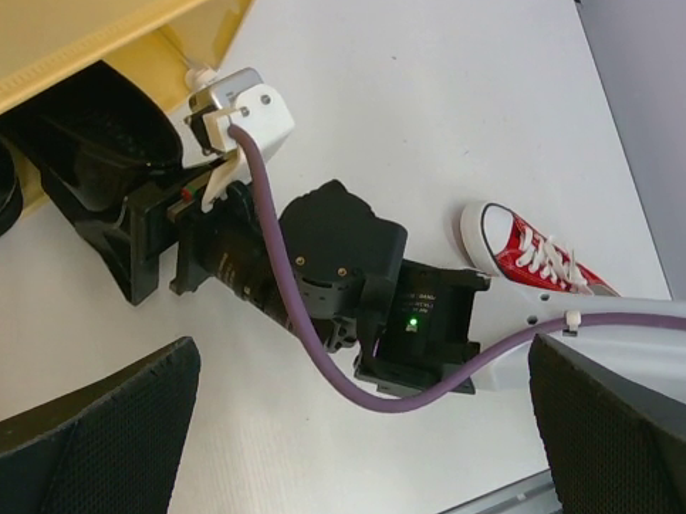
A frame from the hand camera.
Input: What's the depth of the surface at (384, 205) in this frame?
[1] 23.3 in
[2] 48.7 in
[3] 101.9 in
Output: [1] 23.3 in
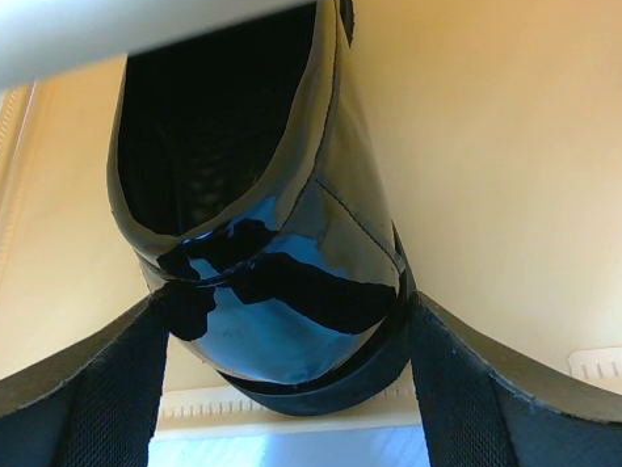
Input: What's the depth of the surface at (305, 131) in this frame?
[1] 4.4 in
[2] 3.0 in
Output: [1] 4.4 in
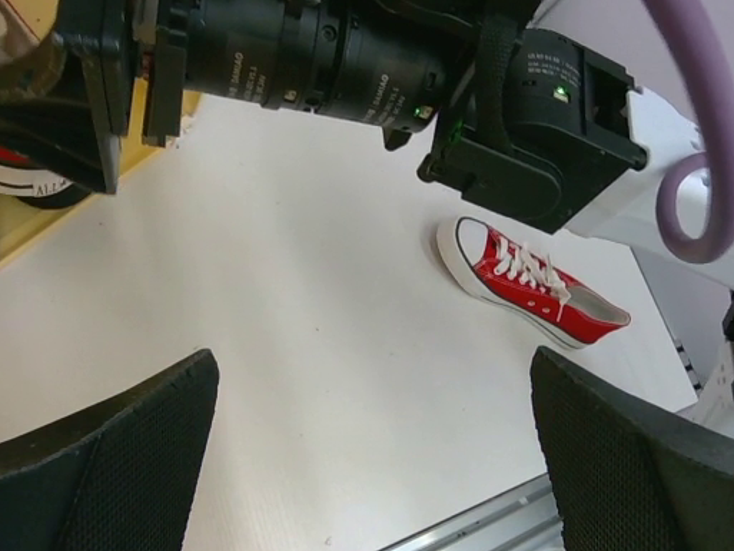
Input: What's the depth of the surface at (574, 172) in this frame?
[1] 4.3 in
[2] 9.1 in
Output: [2] 9.1 in
